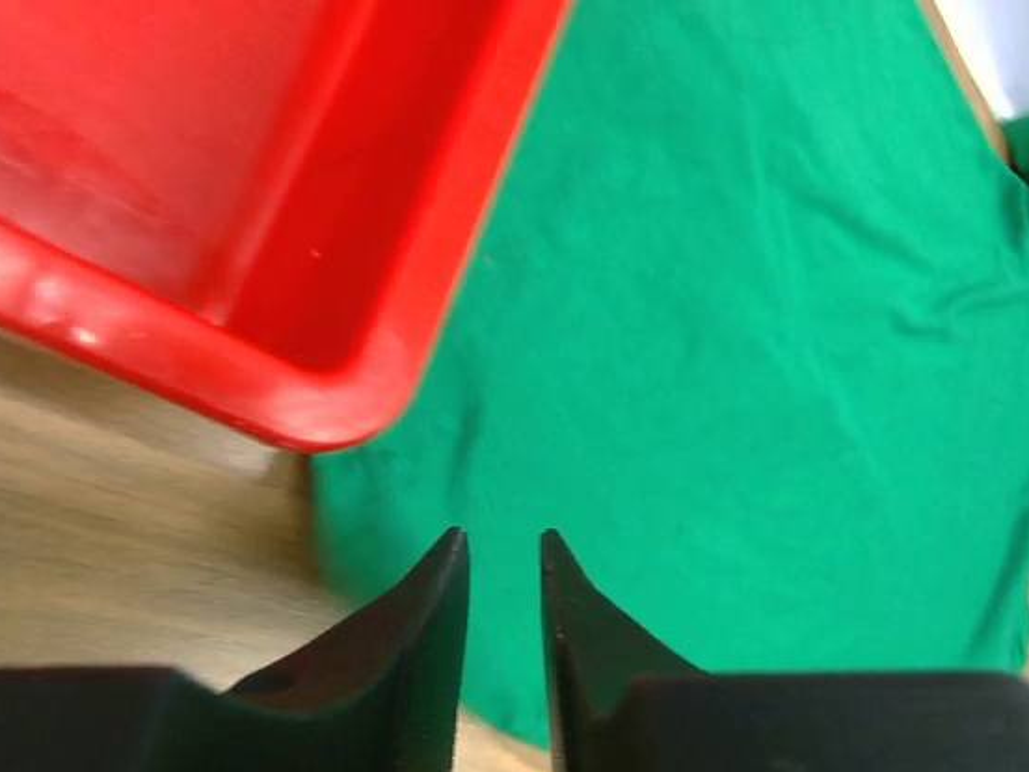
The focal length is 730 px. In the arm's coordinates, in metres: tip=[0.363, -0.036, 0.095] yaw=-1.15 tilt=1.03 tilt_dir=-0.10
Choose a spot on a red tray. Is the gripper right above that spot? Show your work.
Red tray: at (218, 199)
Going straight down, the gripper lands at: (335, 512)
Gap right in the picture: about -0.033 m
Gap up in the picture: about 0.083 m
Picture right, in the arm's axes = (cos(yaw), sin(yaw)) = (cos(-1.15), sin(-1.15)) = (0.408, -0.913)
Picture up, in the arm's axes = (-sin(yaw), cos(yaw)) = (0.913, 0.408)
Move = gap right * picture right + gap up * picture up = -0.033 * (0.408, -0.913) + 0.083 * (0.913, 0.408) = (0.062, 0.064) m
Target = tip + move = (0.363, -0.036) + (0.062, 0.064) = (0.425, 0.028) m
Distance to move = sqrt(0.062^2 + 0.064^2) = 0.089 m
Lined up (within 0.02 m)? 0.089 >= 0.02, so no
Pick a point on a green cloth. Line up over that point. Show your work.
Green cloth: at (769, 343)
Going straight down, the gripper lands at: (335, 512)
Gap right in the picture: about 0.215 m
Gap up in the picture: about 0.064 m
Picture right, in the arm's axes = (cos(yaw), sin(yaw)) = (cos(-1.15), sin(-1.15)) = (0.408, -0.913)
Picture up, in the arm's axes = (-sin(yaw), cos(yaw)) = (0.913, 0.408)
Move = gap right * picture right + gap up * picture up = 0.215 * (0.408, -0.913) + 0.064 * (0.913, 0.408) = (0.146, -0.170) m
Target = tip + move = (0.363, -0.036) + (0.146, -0.170) = (0.509, -0.206) m
Distance to move = sqrt(0.146^2 + (-0.170)^2) = 0.224 m
Lined up before the move (within 0.02 m)? 0.224 >= 0.02, so no
